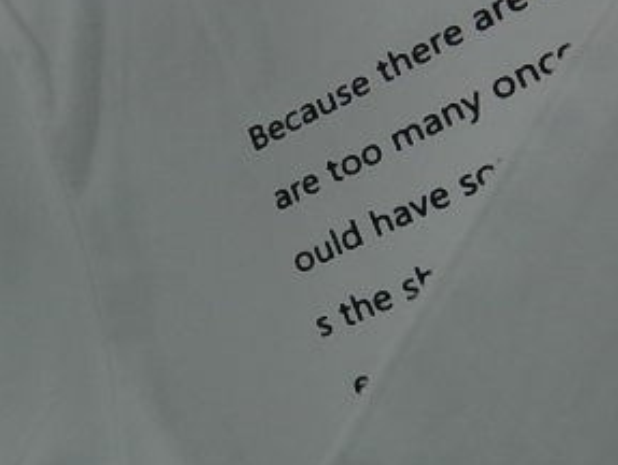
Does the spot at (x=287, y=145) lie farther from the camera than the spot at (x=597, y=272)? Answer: yes
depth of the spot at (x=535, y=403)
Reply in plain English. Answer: The spot at (x=535, y=403) has a depth from the camera of 274 mm.
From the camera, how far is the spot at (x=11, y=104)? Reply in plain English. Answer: The camera sees the spot at (x=11, y=104) at a depth of 385 mm.
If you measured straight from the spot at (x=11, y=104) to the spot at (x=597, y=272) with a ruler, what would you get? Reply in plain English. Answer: The segment joining the spot at (x=11, y=104) and the spot at (x=597, y=272) has a length of 229 mm.
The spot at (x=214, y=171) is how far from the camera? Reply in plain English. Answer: The spot at (x=214, y=171) sits 352 mm from the camera.
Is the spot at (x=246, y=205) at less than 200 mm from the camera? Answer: no
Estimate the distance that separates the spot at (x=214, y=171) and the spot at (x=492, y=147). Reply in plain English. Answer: The distance from the spot at (x=214, y=171) to the spot at (x=492, y=147) is 97 mm.
